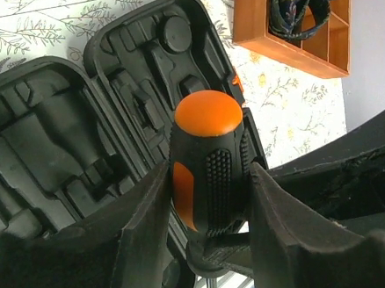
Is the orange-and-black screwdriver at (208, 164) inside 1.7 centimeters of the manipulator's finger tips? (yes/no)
no
